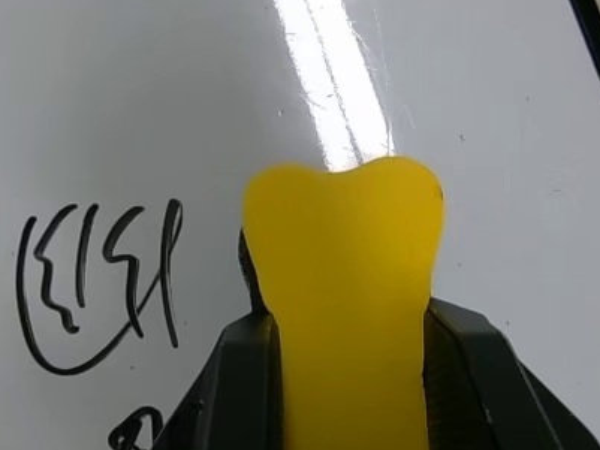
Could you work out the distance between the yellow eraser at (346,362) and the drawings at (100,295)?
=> Somewhere around 5.7 cm.
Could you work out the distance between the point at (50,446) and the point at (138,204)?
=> Somewhere around 5.2 cm.
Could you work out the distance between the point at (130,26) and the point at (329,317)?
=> Somewhere around 7.7 cm.
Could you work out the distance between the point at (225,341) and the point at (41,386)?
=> Somewhere around 5.6 cm.
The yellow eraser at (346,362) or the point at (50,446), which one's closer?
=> The yellow eraser at (346,362) is closer.
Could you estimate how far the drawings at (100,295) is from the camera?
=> About 11.8 cm from the camera.
